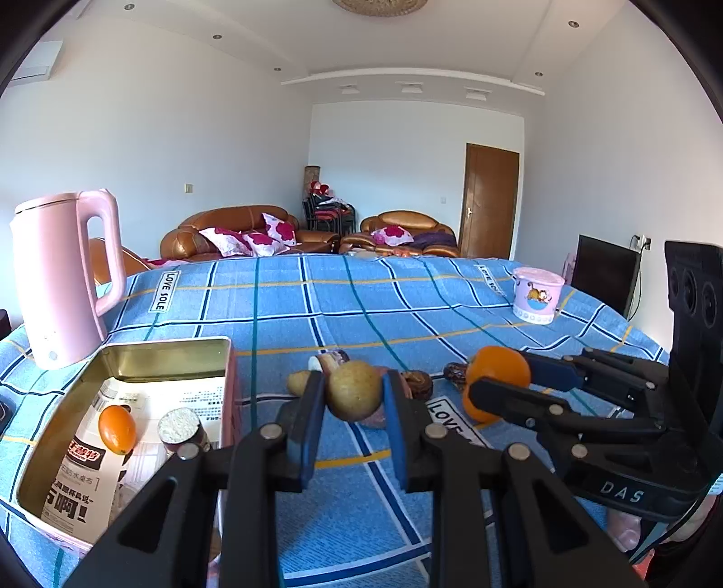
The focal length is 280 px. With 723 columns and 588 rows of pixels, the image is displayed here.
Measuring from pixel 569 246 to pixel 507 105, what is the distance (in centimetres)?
242.4

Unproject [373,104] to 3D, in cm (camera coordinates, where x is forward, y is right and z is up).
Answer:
(366.4, 33.4, 340.7)

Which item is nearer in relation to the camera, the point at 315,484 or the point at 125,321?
the point at 315,484

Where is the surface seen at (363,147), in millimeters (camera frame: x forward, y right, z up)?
(3977, 166, 2646)

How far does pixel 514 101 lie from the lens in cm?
264.7

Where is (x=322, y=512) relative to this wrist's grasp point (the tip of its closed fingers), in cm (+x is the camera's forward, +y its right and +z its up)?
(0.1, -1.8, -8.6)

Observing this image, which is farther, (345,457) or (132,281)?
(132,281)

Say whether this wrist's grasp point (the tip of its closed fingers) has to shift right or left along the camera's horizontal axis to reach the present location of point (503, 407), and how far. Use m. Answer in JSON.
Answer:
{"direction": "right", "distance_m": 0.075}

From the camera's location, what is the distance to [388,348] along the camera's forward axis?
325mm

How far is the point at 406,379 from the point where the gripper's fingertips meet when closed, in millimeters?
118

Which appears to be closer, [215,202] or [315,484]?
[315,484]

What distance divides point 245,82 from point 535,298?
12.454ft

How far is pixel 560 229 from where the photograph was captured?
2631 mm

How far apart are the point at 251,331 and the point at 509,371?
0.296m

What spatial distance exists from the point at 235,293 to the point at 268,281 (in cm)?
5.8

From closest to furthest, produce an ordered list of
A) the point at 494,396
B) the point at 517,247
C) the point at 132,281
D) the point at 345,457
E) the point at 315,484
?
the point at 494,396
the point at 315,484
the point at 345,457
the point at 132,281
the point at 517,247

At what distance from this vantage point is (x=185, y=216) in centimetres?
228.0

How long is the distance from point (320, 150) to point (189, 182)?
8.799ft

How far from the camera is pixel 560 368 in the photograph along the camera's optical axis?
12.7cm

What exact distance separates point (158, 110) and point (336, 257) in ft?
8.677

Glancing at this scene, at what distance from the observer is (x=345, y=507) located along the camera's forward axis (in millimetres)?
137

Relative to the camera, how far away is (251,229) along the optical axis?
2.806m

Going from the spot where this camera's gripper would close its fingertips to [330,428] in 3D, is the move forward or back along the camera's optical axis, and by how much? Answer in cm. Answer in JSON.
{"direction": "forward", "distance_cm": 7.0}

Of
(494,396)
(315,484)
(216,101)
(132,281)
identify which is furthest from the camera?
(216,101)

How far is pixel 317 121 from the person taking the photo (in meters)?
3.999

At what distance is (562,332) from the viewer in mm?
385

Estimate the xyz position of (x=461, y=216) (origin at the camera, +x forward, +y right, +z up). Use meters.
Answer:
(3.956, 1.701, 1.465)
